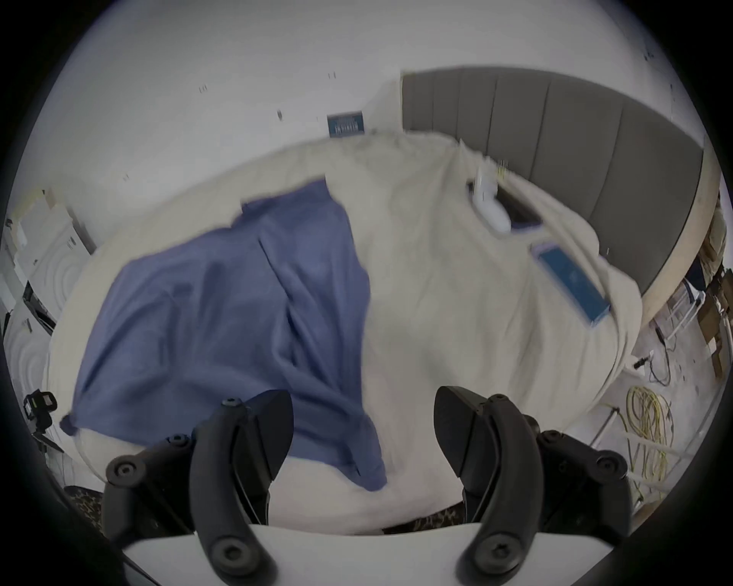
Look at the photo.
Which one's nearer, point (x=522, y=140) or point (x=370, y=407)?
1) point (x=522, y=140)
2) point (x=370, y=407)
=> 2)
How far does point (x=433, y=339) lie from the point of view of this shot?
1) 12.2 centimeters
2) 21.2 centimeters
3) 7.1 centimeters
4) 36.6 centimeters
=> 2)
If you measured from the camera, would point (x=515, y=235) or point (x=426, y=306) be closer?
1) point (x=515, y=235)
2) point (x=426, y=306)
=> 2)
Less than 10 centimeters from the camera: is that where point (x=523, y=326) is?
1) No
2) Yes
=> 1)
